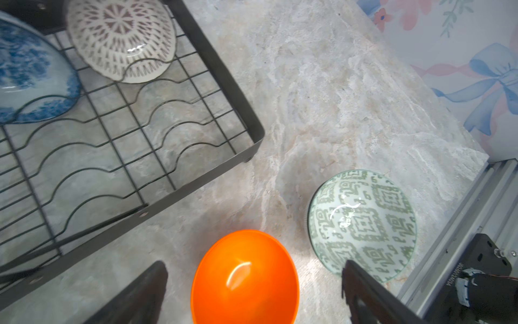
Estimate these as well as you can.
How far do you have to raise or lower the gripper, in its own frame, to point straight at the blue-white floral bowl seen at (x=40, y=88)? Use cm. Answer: 6.7 cm up
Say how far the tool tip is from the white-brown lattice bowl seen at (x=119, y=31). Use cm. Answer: 32.3 cm
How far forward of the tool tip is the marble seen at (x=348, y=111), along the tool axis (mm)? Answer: 282 mm
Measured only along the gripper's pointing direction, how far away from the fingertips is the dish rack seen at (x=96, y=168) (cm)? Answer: 15.1 cm
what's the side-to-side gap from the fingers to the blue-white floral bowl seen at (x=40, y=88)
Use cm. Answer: 26.5 cm left
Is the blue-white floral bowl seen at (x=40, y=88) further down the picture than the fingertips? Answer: no
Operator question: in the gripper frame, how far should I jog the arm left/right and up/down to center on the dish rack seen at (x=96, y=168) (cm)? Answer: 20.4 cm left; 2.1 cm down
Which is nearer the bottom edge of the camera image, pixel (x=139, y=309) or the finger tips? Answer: pixel (x=139, y=309)
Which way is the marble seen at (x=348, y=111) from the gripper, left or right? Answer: right
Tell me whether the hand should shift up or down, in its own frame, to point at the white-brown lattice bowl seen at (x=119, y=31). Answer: up
